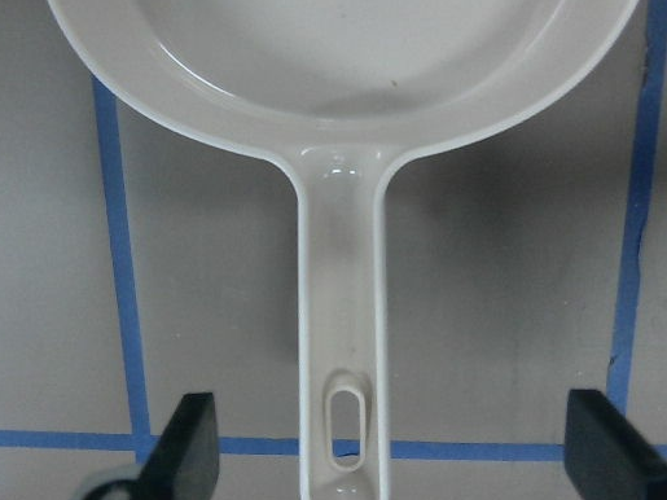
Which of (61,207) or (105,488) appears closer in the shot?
(105,488)

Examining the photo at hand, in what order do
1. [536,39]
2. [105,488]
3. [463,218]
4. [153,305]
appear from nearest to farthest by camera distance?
1. [105,488]
2. [536,39]
3. [463,218]
4. [153,305]

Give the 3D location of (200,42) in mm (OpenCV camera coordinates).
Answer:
(-57, -88, 259)

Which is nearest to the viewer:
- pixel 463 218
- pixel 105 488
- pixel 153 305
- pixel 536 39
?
pixel 105 488

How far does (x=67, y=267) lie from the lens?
29.4 centimetres

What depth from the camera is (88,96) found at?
0.896 feet

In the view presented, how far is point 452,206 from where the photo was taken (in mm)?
274

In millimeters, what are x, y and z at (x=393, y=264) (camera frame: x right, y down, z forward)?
(28, 7, 283)

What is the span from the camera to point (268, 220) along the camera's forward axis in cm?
28.1

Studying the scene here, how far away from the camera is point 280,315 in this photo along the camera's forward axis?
292 millimetres

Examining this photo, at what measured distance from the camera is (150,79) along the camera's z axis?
241 mm

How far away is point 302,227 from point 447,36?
0.363 ft

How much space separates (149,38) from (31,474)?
0.234 meters

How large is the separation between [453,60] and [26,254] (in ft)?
0.715

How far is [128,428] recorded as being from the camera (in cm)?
31.2

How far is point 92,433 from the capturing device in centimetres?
31.5

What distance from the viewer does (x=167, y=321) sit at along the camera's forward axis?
0.974 ft

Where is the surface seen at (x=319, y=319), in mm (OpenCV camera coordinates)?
(-5, 24, 209)

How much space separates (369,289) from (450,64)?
111mm

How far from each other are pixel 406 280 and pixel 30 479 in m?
0.227

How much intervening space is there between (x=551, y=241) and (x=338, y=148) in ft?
0.394

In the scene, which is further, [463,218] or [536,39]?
[463,218]

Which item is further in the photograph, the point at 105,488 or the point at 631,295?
the point at 631,295
